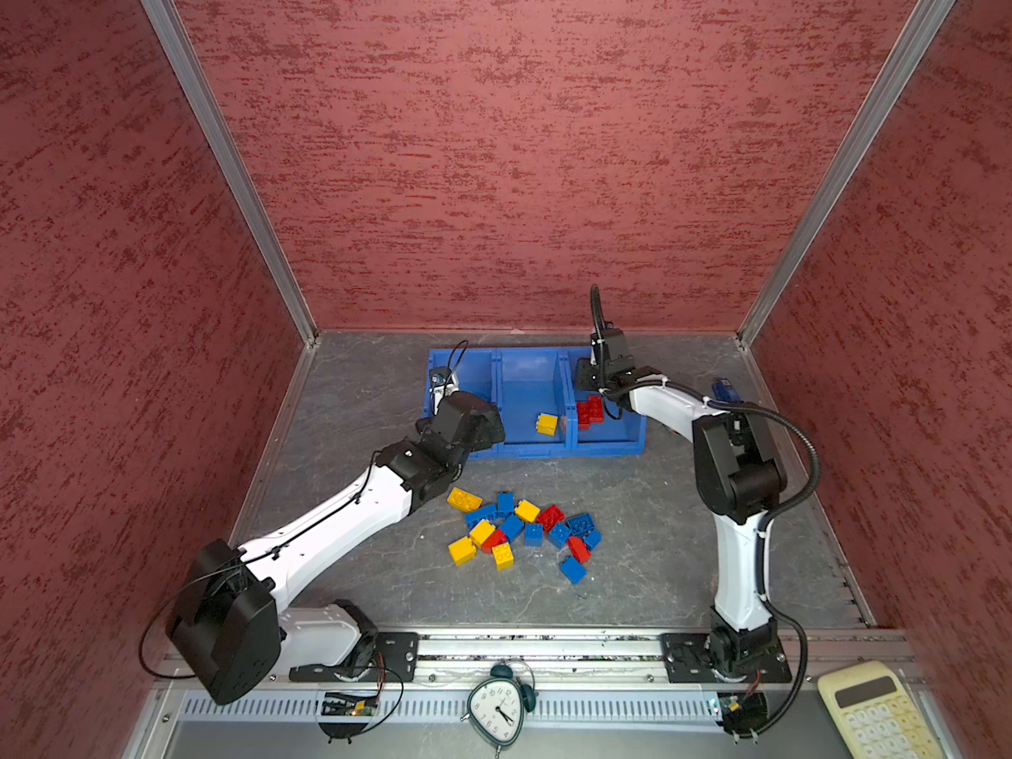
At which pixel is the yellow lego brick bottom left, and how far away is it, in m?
(462, 551), 0.852 m
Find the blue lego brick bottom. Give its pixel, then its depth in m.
(570, 567), 0.856 m
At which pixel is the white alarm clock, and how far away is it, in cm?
(501, 694), 69.3 cm
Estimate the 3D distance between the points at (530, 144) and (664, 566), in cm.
83.9
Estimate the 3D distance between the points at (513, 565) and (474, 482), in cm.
18.8
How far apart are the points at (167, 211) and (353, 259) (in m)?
0.393
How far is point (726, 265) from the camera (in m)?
1.100
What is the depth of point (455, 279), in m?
1.128
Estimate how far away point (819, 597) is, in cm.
83.0
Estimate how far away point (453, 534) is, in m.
0.896
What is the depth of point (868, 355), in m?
0.853
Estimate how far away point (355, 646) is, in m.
0.649
